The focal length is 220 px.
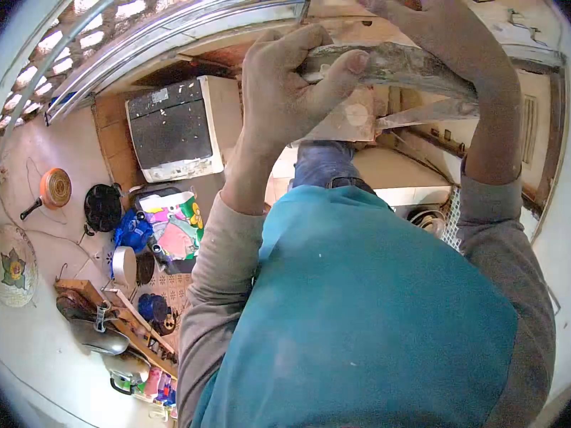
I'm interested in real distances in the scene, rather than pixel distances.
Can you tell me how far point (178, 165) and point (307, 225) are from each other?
107.8 cm

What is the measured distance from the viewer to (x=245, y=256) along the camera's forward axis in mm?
240

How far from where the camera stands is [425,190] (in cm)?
122.8

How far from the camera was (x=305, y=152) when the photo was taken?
62.6 cm

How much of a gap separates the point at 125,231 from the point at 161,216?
260 millimetres

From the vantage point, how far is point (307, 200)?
362 millimetres

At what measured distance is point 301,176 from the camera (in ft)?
1.881

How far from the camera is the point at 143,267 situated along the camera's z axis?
1.223 metres

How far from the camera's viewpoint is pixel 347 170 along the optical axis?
515 millimetres

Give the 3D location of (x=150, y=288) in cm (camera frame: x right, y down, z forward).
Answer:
(-95.7, 52.8, 127.2)

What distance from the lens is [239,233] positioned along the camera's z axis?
230mm

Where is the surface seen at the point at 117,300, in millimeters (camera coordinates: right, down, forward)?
(-876, 448, 822)

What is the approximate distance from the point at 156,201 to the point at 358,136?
1.178 m

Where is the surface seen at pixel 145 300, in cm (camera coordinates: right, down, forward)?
(-94.9, 58.7, 117.5)

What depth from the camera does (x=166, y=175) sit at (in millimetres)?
1156
